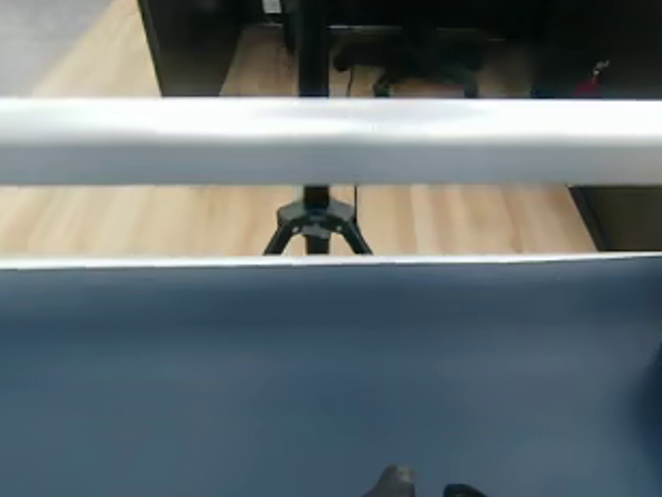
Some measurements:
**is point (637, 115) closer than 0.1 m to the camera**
nope

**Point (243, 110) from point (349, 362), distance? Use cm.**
around 13.6 cm

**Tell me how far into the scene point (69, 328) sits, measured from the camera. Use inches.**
around 10.7 in

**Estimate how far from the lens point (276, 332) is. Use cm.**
around 26.9 cm

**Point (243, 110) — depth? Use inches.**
around 10.6 in

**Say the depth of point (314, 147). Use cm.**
around 26.6 cm

